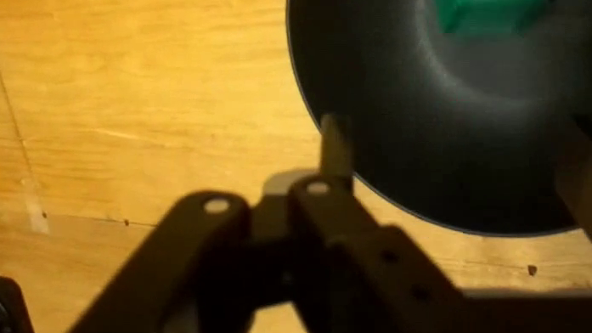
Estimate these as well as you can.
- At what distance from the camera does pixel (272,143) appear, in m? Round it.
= 0.39
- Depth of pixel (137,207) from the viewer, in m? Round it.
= 0.47
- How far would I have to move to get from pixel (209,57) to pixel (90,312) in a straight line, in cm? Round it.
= 31
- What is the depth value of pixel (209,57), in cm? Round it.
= 39
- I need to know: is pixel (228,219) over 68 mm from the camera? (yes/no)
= yes
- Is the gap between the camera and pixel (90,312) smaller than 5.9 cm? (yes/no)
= no
